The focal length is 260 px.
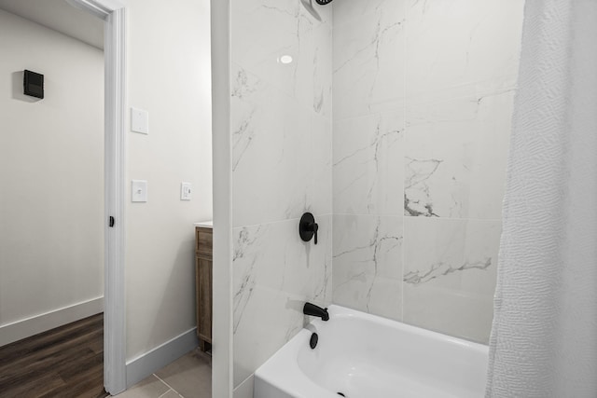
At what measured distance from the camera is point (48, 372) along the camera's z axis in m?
1.51

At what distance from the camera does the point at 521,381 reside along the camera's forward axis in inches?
17.1

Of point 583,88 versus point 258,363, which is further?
point 258,363

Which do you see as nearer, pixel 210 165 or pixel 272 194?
pixel 272 194

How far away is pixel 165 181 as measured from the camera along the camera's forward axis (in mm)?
1608

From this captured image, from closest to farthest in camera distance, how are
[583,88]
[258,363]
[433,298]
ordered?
[583,88], [258,363], [433,298]

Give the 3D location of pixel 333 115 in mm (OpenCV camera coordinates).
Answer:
(193, -464, 1408)

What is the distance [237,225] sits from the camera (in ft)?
2.69

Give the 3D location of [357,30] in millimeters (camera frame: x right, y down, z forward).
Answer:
(306, -873, 1319)

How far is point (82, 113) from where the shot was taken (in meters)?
2.25

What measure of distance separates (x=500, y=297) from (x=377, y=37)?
126cm

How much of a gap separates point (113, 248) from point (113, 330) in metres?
0.43

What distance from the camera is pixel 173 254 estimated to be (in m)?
1.67

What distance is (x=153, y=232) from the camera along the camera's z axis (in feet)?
5.07

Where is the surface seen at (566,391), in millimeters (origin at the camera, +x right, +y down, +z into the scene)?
(462, 333, 440)

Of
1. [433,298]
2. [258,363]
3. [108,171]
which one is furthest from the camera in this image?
[108,171]

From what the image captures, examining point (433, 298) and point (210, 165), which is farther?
point (210, 165)

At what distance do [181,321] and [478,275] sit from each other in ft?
5.74

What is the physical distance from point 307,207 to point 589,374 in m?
0.92

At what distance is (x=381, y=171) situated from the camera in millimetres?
1257

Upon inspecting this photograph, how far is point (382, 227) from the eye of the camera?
1265 millimetres

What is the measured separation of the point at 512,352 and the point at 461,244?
721mm

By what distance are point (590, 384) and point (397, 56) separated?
1262mm
